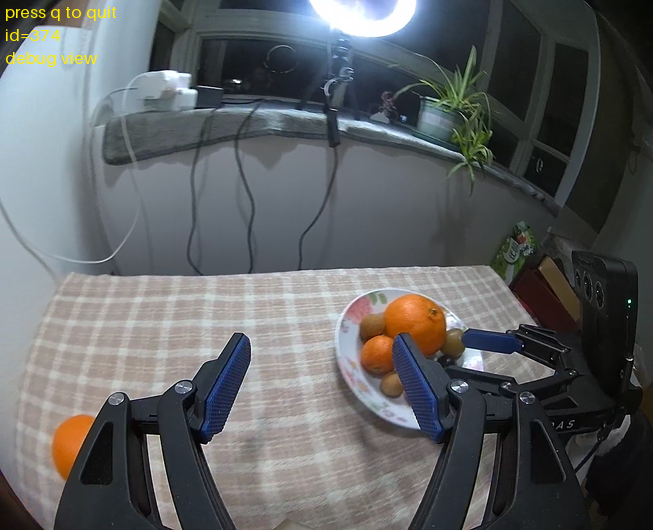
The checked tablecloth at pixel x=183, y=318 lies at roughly 10 in from the camera.
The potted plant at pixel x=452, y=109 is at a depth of 17 in.
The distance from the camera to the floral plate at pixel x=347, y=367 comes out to 8 in.
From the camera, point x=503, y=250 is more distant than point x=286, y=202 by 11 in.
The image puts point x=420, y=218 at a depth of 23 in.
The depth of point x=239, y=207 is 17 in.
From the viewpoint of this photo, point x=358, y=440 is 7 in away.
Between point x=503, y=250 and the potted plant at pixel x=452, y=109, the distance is 22 in.
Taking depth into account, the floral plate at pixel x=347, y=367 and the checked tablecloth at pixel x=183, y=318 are 7 in apart.
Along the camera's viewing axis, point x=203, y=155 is 14 in out.
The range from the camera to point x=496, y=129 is 48 in.
